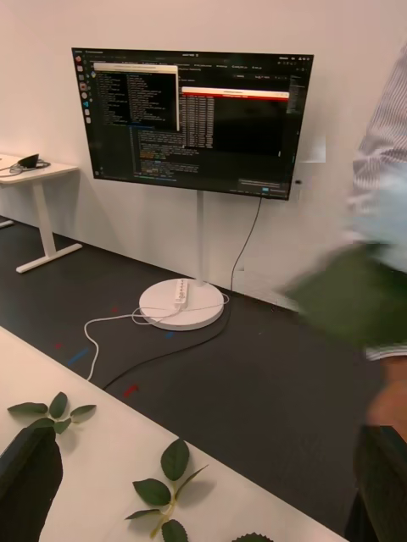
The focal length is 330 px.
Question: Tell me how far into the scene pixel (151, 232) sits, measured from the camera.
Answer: 2.44m

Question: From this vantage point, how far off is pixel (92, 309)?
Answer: 2.12m

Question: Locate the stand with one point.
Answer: (200, 237)

